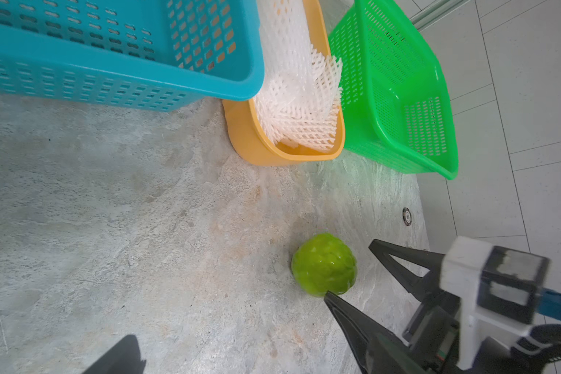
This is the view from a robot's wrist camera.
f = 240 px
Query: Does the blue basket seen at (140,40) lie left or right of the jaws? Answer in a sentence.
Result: Compared with the jaws, the blue basket seen at (140,40) is off to the left.
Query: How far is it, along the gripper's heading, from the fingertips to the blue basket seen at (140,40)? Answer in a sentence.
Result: The fingertips would come level with the blue basket seen at (140,40) after a forward move of 22.1 cm.
